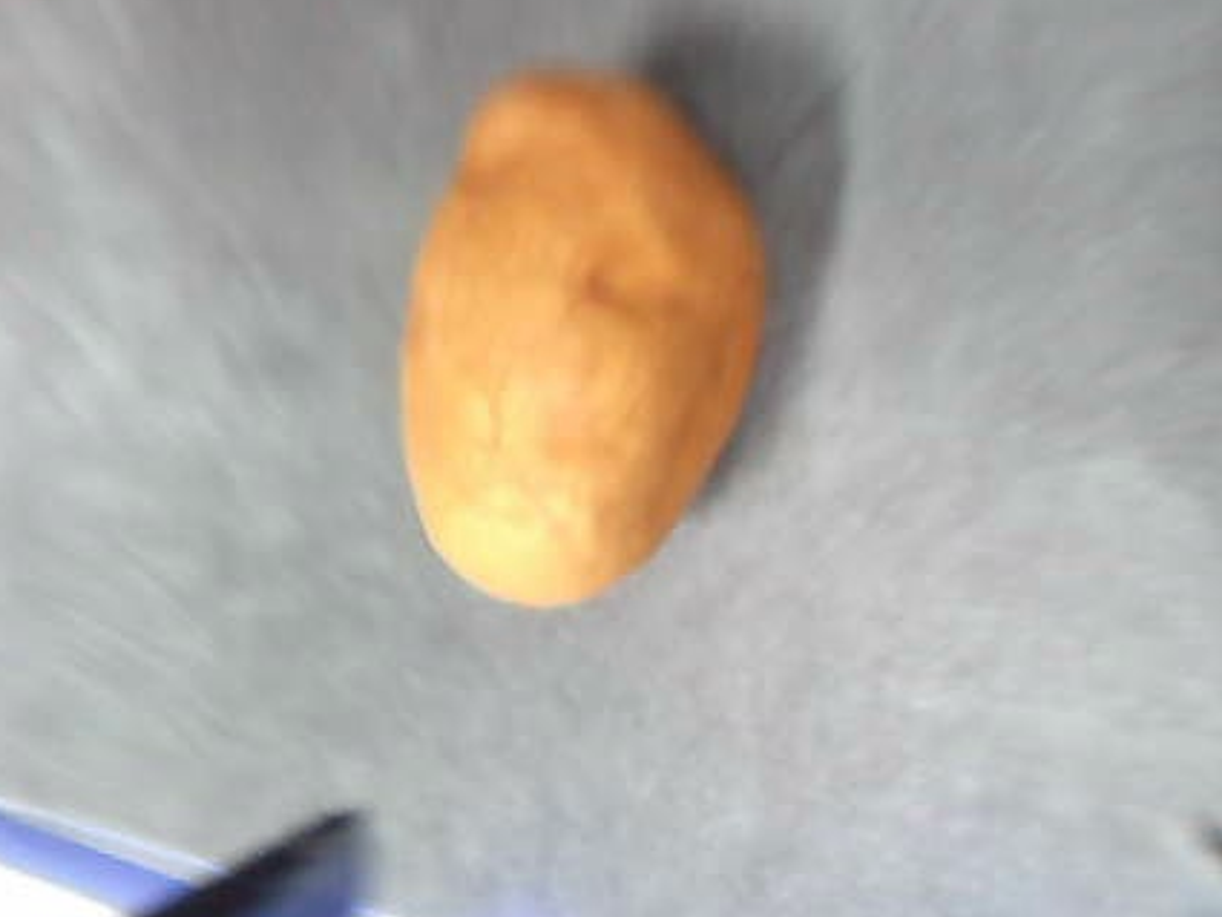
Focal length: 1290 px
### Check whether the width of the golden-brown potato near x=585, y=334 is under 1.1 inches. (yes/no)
No.

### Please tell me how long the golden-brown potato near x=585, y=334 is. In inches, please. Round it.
4

